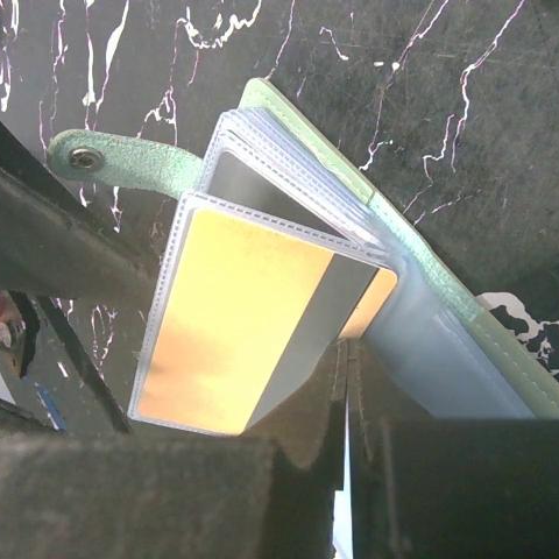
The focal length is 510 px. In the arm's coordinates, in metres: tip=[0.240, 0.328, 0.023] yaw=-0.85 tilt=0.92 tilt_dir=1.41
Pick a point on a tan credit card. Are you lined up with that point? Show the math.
Tan credit card: at (270, 294)
Where the gripper would land if lowered straight down: (352, 335)
Offset right in the image ≈ -0.006 m
Offset up in the image ≈ 0.017 m
Image right, in the arm's axes = (cos(yaw), sin(yaw)) = (cos(-0.85), sin(-0.85)) = (0.660, -0.751)
Image up, in the arm's axes = (-sin(yaw), cos(yaw)) = (0.751, 0.660)
Move = offset right × image right + offset up × image up = -0.006 × (0.660, -0.751) + 0.017 × (0.751, 0.660) = (0.009, 0.016) m
New position = tip + move = (0.240, 0.328) + (0.009, 0.016) = (0.249, 0.344) m
Distance to move = √(0.009² + 0.016²) = 0.018 m
Lined up (within 0.02 m)? 0.018 < 0.02, so yes
